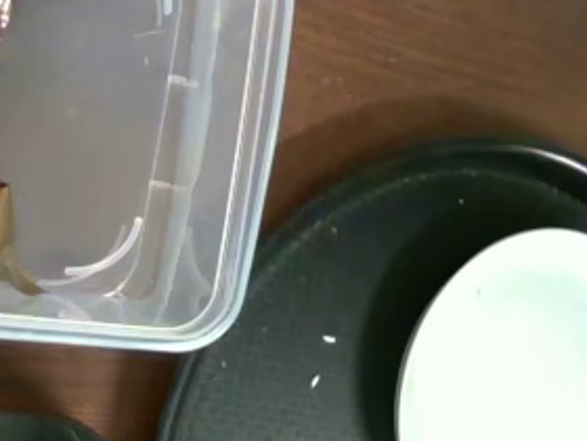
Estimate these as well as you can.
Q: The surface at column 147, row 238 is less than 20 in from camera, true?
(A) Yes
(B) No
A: A
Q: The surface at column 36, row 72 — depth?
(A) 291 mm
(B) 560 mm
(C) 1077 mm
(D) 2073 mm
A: A
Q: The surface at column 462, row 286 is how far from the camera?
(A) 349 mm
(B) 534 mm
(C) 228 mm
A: A
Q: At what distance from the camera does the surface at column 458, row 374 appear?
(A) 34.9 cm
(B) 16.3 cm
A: A
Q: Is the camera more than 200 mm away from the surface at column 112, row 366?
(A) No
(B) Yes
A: B
